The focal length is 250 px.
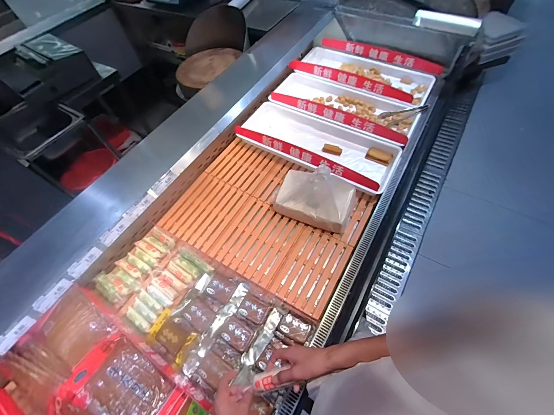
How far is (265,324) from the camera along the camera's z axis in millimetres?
854

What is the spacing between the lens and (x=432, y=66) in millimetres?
1540

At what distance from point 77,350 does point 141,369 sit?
22.7cm

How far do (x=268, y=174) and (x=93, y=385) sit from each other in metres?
0.98

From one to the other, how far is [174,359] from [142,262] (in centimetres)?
38.7

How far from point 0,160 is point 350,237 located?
1.71 meters

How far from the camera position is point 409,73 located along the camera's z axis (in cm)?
151.2

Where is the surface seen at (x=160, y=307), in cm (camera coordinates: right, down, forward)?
(-42.8, 37.0, 92.8)

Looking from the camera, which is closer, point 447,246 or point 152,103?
point 447,246

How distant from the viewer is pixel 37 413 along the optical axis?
2.571 ft

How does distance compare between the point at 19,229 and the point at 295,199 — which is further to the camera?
the point at 19,229

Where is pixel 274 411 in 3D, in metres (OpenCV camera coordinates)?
(-0.006, 0.589, 0.724)

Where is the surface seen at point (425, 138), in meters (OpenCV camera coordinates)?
(0.754, -0.351, 1.274)

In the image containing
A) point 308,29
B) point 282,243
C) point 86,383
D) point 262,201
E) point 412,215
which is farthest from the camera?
point 412,215

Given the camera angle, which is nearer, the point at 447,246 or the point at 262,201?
the point at 262,201

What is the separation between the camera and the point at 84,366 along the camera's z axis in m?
0.76

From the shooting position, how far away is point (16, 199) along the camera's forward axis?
128.8 centimetres

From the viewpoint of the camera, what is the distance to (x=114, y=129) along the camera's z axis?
2.02 m

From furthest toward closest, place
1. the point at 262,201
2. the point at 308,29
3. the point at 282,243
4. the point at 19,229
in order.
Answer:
the point at 308,29
the point at 19,229
the point at 262,201
the point at 282,243

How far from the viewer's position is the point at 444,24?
1.33 meters

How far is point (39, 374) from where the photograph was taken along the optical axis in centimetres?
75.9

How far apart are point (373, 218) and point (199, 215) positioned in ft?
2.51

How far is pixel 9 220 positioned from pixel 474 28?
2495 millimetres
